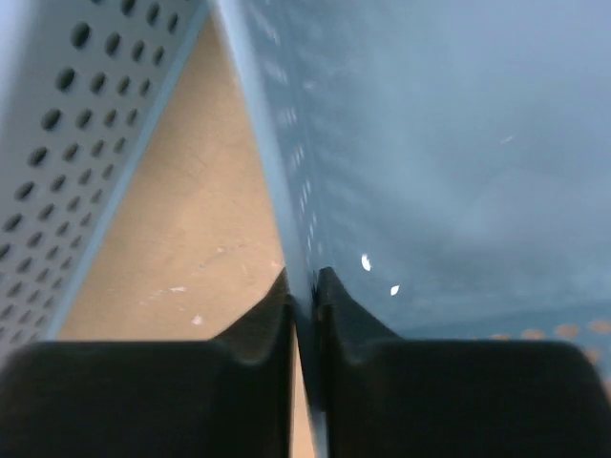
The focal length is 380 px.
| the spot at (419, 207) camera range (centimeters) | 17.9 |
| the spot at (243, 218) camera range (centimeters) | 19.5 |
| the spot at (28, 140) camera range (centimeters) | 12.2 |
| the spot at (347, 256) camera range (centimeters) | 18.8 |
